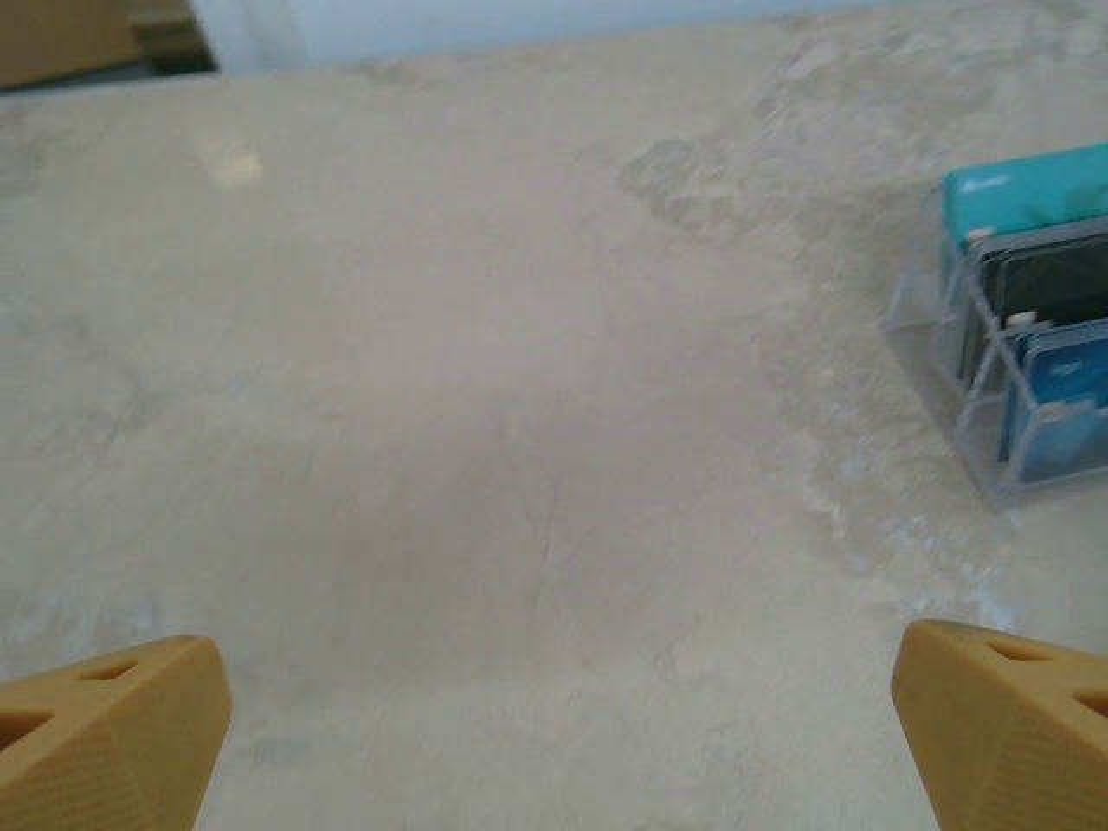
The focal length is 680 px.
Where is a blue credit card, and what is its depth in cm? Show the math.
Location: (1063, 359)
Edges: (1054, 329), (1054, 475)
Span in the image = 475 - 329 = 146 px
Actual span ≈ 5.9 cm
Depth = focal length * actual span / span in the image = 680 * 5.9 / 146 = 27.5 cm
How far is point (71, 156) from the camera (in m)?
0.399
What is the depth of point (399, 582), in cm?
26.1
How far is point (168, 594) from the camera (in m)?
0.260
